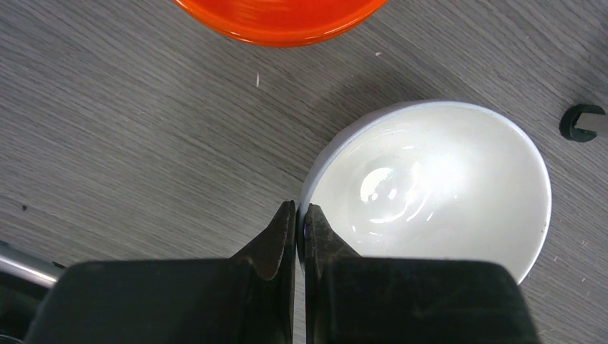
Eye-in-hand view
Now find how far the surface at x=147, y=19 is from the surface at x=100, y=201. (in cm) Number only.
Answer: 11.0
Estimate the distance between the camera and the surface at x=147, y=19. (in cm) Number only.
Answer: 15.9
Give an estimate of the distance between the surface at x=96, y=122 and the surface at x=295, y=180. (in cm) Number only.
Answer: 11.8
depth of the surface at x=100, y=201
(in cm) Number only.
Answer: 18.8
